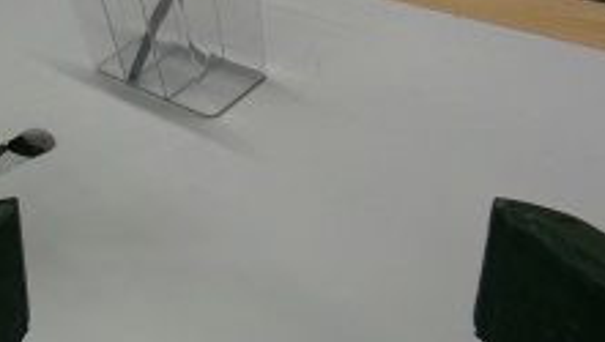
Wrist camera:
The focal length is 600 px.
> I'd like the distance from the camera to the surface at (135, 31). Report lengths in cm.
About 37cm
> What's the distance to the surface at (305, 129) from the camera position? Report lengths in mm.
About 364mm
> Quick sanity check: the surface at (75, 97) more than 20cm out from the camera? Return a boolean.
True
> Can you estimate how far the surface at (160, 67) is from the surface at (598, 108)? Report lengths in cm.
About 25cm
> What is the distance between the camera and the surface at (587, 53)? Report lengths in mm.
About 402mm
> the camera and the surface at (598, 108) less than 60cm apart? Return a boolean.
True
